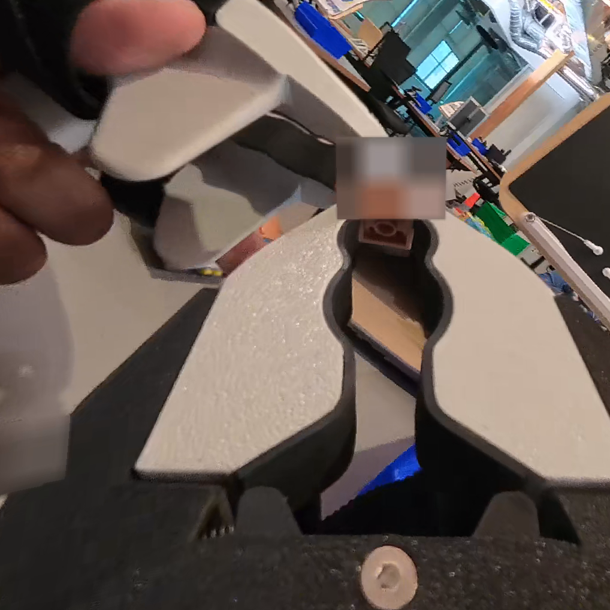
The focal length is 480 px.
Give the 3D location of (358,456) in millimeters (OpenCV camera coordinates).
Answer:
(40, 92, 318)

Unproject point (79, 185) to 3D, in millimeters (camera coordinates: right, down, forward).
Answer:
(-60, -36, 146)

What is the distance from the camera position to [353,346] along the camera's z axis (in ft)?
1.310

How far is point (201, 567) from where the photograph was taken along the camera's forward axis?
0.057m

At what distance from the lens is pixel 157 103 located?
0.122 meters

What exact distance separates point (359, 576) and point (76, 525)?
0.035m

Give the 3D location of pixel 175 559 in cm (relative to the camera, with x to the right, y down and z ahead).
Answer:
(-1.2, 2.6, 5.8)

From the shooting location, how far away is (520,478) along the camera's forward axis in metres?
0.063

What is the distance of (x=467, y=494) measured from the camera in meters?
0.074

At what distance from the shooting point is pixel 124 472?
7.2 cm

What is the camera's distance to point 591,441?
0.213ft

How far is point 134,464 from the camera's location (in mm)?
72

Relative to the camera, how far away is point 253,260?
10.7 cm
